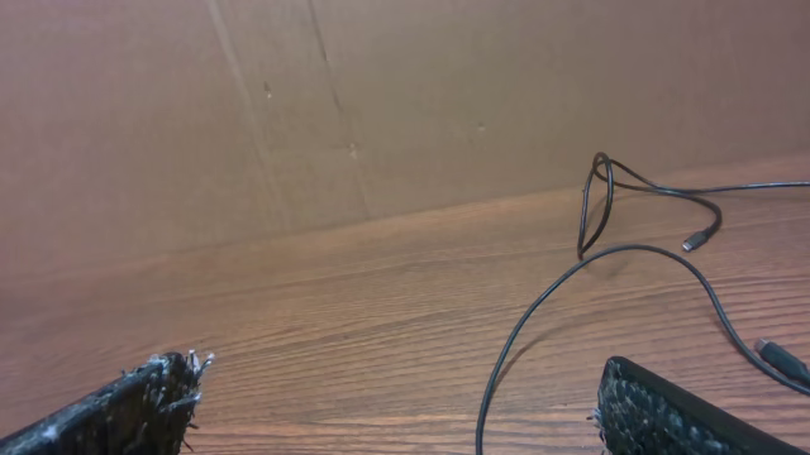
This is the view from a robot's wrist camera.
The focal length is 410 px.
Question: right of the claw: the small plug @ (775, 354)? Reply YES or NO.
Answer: YES

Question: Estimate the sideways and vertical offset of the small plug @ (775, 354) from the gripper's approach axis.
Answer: 0.247 metres to the right and 0.119 metres down

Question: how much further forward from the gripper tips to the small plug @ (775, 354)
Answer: 0.141 metres

